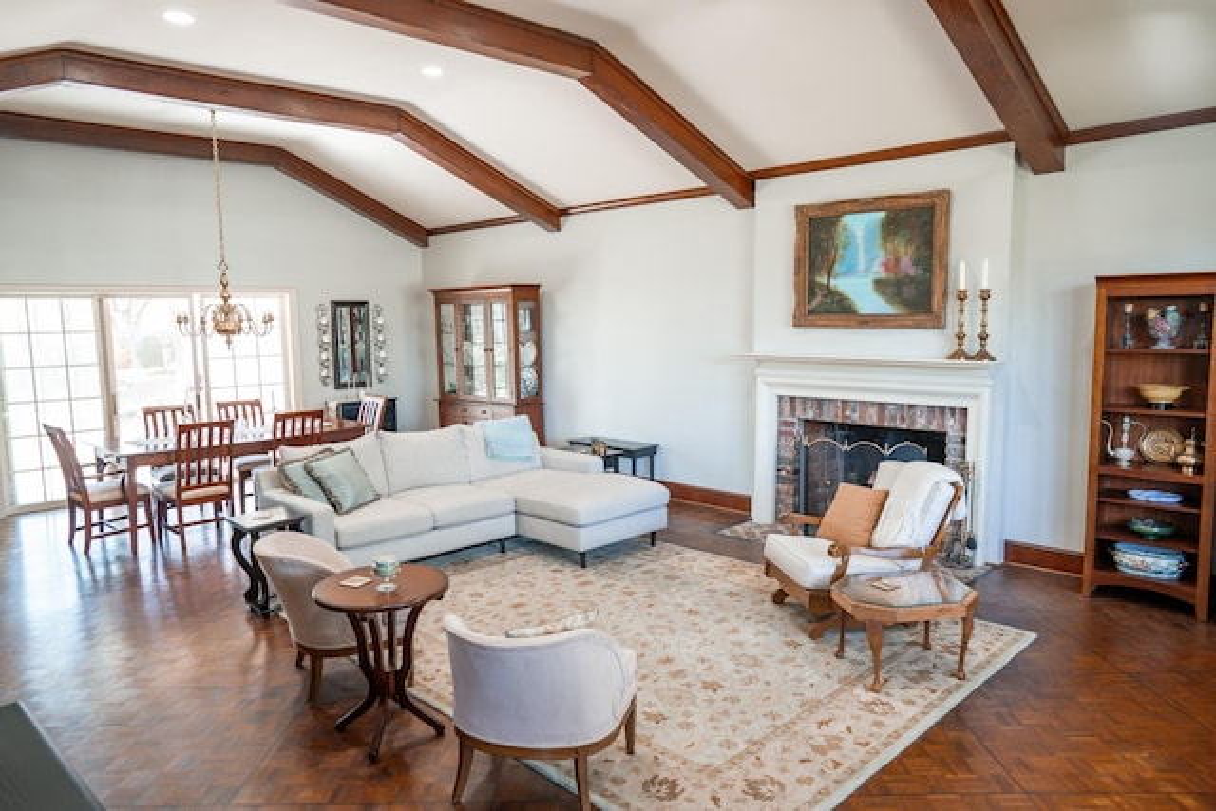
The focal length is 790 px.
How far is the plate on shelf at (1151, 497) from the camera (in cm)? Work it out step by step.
Endpoints: (1127, 493), (1182, 499)
True size ≈ 33.6 cm
Size in pixels = √((1182 - 1127)² + (499 - 493)²) = 55 px
Depth = focal length · true size / size in pixels = 790 · 33.6 / 55 = 482.6 cm
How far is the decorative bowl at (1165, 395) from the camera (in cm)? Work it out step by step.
Endpoints: (1137, 386), (1186, 391)
True size ≈ 29.8 cm
Size in pixels = √((1186 - 1137)² + (391 - 386)²) = 49 px
Depth = focal length · true size / size in pixels = 790 · 29.8 / 49 = 480.4 cm
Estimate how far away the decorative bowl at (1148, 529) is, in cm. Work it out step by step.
Endpoints: (1127, 522), (1173, 534)
True size ≈ 29.3 cm
Size in pixels = √((1173 - 1127)² + (534 - 522)²) = 48 px
Depth = focal length · true size / size in pixels = 790 · 29.3 / 48 = 482.2 cm
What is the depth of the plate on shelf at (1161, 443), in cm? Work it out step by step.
Endpoints: (1139, 445), (1183, 445)
True size ≈ 27.2 cm
Size in pixels = 1183 - 1139 = 44 px
Depth = focal length · true size / size in pixels = 790 · 27.2 / 44 = 488.4 cm
